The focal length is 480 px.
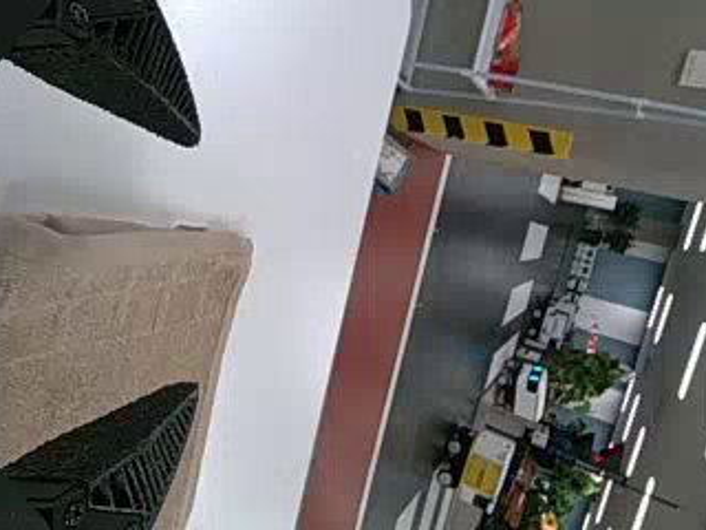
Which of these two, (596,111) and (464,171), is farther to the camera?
(464,171)

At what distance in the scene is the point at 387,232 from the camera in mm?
2680

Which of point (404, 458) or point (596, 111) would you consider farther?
point (404, 458)

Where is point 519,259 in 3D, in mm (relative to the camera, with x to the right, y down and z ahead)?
(2195, -73, 6136)

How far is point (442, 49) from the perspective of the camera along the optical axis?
1989mm

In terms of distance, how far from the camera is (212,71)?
0.29 meters

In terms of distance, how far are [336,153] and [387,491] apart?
3.92 meters

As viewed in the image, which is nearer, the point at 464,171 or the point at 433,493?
the point at 464,171

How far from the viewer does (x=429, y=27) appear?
202.6 centimetres

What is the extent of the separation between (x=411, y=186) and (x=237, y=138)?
8.028ft

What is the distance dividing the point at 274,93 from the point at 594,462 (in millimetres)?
6655

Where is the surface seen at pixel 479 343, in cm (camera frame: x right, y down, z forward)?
(146.9, 90.2, 542.1)

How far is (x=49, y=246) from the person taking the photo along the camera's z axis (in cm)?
21.1

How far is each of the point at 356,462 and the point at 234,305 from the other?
3.20 meters

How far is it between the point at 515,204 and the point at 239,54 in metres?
5.18

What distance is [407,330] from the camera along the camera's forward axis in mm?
3177

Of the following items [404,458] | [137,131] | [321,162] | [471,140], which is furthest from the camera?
[404,458]

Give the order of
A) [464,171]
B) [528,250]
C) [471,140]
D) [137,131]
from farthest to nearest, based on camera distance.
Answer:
[528,250] → [464,171] → [471,140] → [137,131]

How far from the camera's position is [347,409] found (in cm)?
297.1

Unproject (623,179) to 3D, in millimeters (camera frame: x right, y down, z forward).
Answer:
(1233, -388, 2081)

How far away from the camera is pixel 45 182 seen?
0.753 ft

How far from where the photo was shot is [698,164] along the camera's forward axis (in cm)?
157.3

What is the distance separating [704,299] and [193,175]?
363.55 inches
